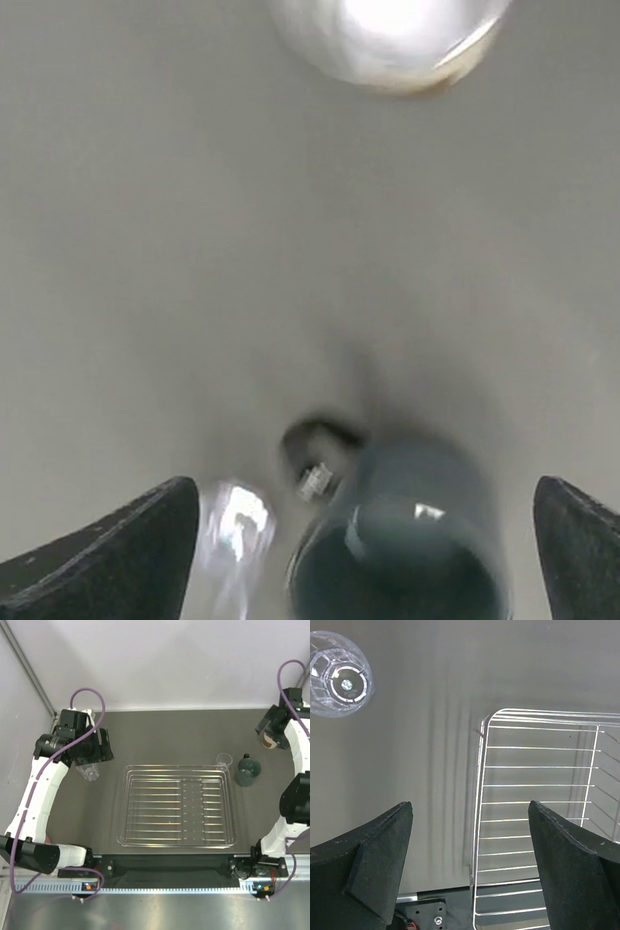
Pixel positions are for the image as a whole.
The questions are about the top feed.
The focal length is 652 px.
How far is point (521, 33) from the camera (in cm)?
27.0
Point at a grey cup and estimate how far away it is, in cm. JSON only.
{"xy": [408, 561], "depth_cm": 33.7}
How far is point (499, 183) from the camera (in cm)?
28.7
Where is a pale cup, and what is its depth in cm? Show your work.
Location: (390, 32)
Opposite edges: (290, 46), (489, 46)
Span in the image = 489 - 290 = 199 px
True span ~ 8.6 cm
Depth = focal length * true span / span in the image = 652 * 8.6 / 199 = 28.2 cm
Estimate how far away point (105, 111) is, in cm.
30.2
